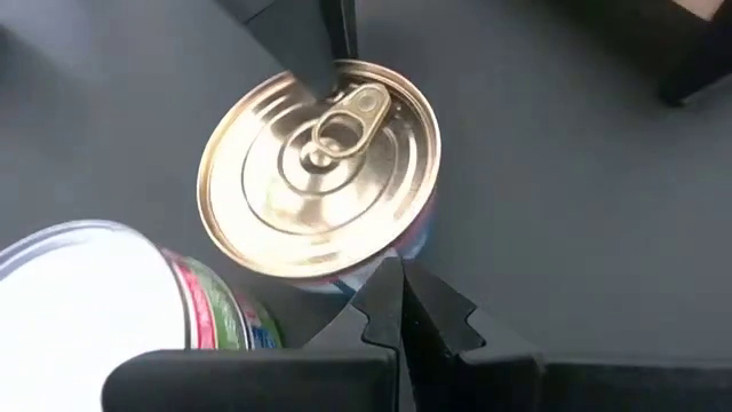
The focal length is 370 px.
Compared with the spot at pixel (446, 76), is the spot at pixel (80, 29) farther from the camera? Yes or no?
Yes.
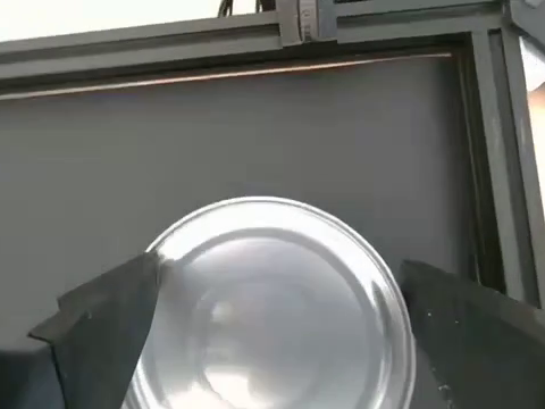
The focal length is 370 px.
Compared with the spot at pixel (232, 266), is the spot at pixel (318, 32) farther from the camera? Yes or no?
Yes.
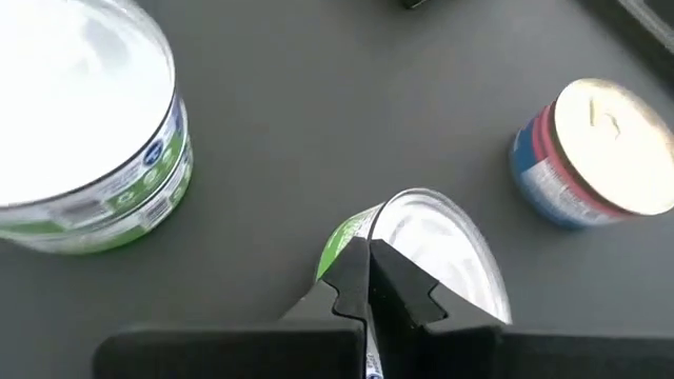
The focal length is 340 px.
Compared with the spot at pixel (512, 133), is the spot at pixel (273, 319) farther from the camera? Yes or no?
No.
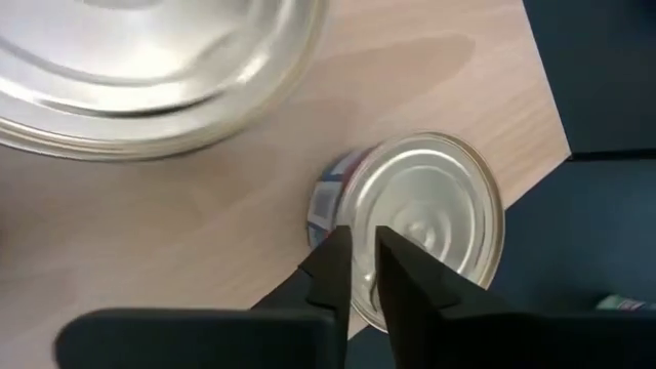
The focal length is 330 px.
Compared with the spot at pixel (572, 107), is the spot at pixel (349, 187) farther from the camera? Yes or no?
No.
